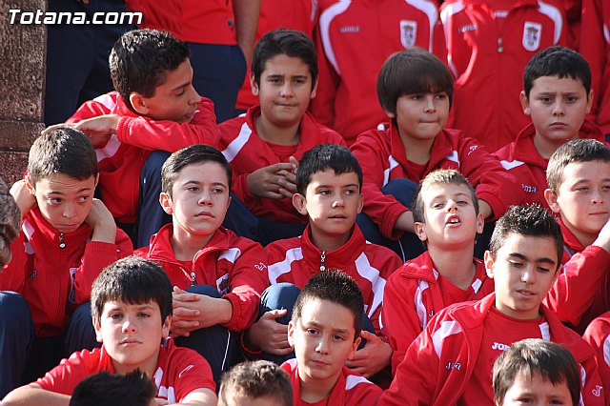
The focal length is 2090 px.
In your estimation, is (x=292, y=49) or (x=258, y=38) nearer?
(x=292, y=49)

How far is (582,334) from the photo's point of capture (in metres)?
9.12

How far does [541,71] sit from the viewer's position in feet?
36.2

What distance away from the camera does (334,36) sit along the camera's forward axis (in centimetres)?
1266

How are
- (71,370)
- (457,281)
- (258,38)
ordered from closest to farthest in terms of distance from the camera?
(71,370)
(457,281)
(258,38)

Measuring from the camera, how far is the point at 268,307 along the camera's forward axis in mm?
8695

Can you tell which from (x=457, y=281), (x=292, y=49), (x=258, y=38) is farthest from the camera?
(x=258, y=38)

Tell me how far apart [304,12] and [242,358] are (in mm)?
4483

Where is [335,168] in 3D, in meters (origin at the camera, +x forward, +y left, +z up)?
(9.62, -0.14, 0.16)

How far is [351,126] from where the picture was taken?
12.4 m

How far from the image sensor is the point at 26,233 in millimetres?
9047

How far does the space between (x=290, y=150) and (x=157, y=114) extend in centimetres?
100

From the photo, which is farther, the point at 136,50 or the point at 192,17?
the point at 192,17

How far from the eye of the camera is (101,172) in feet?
33.4

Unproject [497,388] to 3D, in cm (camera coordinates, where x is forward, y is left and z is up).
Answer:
(734, -67, -65)

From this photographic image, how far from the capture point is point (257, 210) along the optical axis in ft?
34.8

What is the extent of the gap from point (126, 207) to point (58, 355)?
5.05ft

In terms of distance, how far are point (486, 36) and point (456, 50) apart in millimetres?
242

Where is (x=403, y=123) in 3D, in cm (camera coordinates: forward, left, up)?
(1102, -52, 42)

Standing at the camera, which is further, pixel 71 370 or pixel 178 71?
pixel 178 71

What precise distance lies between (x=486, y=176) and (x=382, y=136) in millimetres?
806

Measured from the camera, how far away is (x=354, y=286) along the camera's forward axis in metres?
8.24

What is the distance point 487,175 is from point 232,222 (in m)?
1.40
